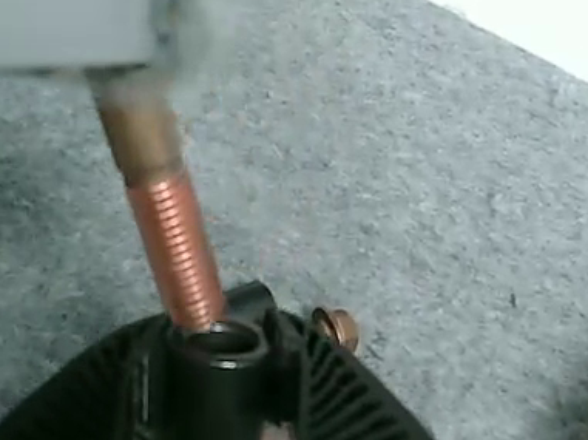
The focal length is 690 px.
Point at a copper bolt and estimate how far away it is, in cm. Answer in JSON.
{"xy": [343, 328], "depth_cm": 23.1}
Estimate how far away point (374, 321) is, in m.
0.255
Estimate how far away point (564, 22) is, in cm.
42.4
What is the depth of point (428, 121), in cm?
36.0
